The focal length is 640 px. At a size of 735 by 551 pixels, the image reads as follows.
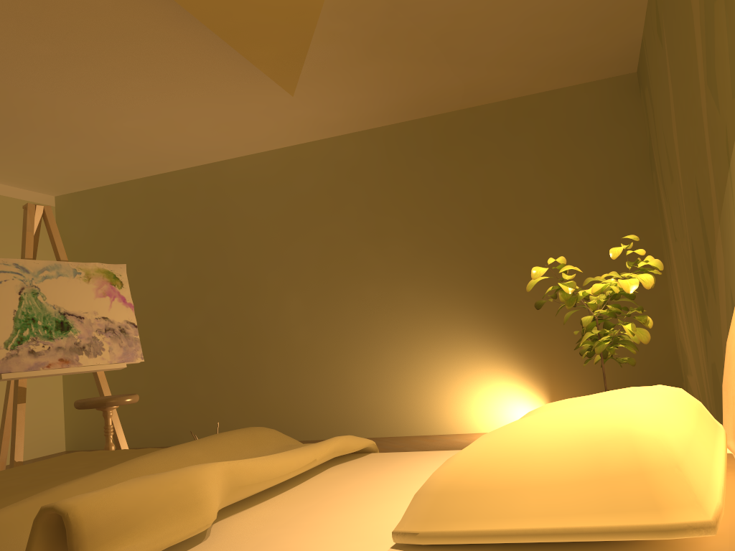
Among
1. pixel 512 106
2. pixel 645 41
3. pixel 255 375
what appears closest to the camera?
pixel 645 41

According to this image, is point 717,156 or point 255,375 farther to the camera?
point 255,375

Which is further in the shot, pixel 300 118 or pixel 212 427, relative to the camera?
pixel 212 427

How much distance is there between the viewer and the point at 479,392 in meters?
4.62

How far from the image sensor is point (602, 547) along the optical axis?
932 mm

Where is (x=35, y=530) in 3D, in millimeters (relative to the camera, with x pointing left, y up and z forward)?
(498, -383, 956)

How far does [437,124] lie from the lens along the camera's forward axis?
486cm

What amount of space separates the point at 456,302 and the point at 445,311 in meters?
0.11

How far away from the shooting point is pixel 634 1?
11.2ft

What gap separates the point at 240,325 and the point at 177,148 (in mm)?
1523

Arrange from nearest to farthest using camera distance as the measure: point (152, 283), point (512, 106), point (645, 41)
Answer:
1. point (645, 41)
2. point (512, 106)
3. point (152, 283)

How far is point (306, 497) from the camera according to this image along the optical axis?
1.42 metres

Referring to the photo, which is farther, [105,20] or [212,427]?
[212,427]

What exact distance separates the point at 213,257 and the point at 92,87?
6.31ft

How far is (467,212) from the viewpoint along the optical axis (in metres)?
4.73

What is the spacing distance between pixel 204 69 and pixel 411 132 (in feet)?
5.78

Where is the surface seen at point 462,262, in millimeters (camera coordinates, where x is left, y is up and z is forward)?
(-705, 93, 4720)

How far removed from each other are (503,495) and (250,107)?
3870 mm

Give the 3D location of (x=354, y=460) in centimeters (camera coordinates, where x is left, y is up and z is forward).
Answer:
(4, -53, 183)

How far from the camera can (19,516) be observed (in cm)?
115

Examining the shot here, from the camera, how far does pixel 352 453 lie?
1.97 meters

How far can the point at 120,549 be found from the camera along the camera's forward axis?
1008 millimetres

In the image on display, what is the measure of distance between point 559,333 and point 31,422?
4500mm
